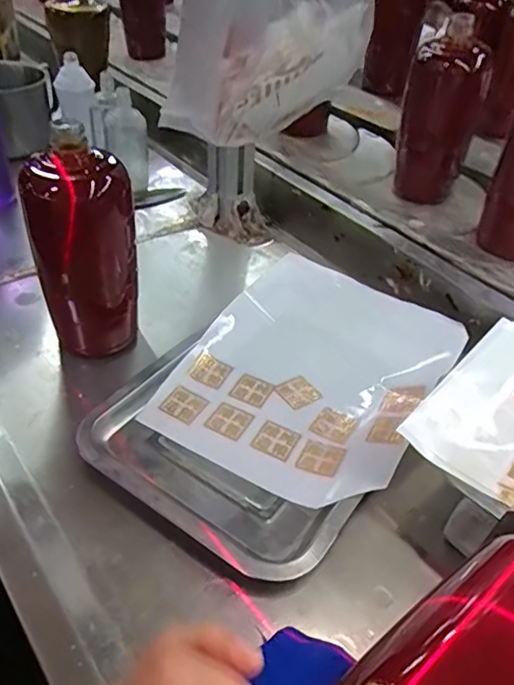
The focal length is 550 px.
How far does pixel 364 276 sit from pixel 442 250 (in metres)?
0.089

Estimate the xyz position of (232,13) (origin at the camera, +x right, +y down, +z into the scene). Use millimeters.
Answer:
(-21, -260, 455)

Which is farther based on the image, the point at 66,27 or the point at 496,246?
the point at 66,27

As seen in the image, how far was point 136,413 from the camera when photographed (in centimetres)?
43.5

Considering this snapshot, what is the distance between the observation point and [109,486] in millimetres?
387

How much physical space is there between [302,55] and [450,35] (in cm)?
23.4

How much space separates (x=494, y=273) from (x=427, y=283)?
0.235 feet

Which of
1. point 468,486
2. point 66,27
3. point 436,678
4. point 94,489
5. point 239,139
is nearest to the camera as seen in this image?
point 436,678

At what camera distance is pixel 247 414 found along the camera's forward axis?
17.88 inches

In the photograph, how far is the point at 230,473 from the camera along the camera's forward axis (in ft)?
1.342

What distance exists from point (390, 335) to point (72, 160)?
33.8 centimetres

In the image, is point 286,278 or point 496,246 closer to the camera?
point 286,278

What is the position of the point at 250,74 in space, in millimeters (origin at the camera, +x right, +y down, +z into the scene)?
(-7, -223, 477)

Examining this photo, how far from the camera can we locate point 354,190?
71.6 cm

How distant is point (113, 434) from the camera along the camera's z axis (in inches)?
16.44

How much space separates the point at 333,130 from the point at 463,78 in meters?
0.253

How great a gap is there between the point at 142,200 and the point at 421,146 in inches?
13.63

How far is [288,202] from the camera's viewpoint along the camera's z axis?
2.357 ft

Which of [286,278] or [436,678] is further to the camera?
[286,278]

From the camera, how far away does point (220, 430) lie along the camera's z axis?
0.438m

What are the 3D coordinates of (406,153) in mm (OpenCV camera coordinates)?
(178, -226, 687)

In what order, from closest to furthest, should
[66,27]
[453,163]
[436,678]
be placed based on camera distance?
[436,678], [453,163], [66,27]

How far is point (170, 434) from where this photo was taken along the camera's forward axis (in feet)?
1.415
